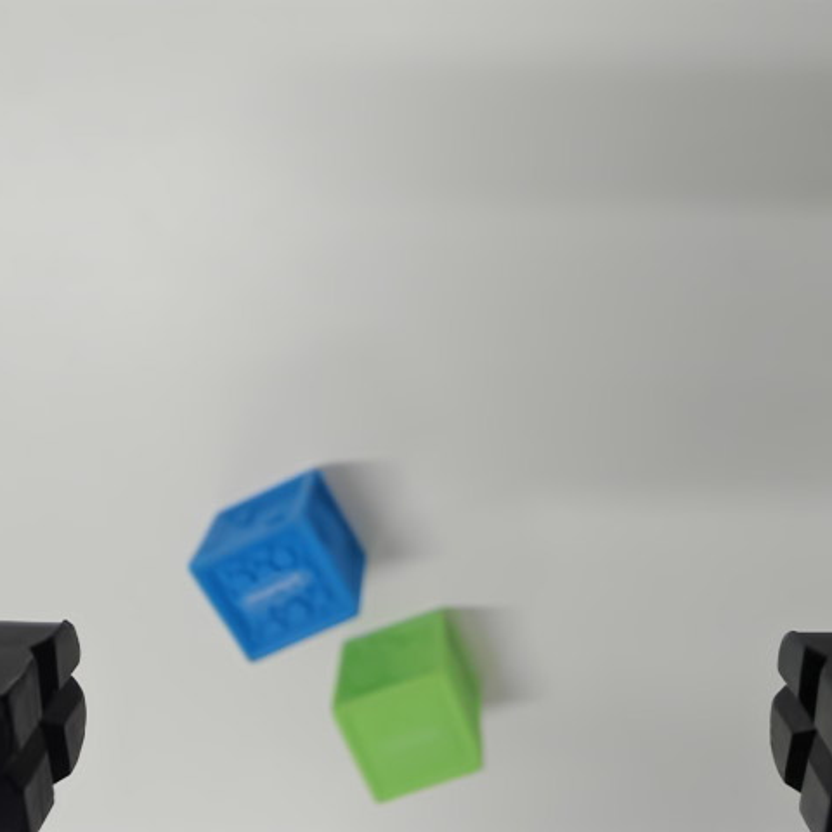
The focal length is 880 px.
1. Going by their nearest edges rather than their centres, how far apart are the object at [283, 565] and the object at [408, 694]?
3.2 centimeters
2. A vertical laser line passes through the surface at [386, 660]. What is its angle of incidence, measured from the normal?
89 degrees
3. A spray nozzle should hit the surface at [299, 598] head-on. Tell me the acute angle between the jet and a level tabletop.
88 degrees
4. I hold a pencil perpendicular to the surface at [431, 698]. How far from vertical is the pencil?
5 degrees
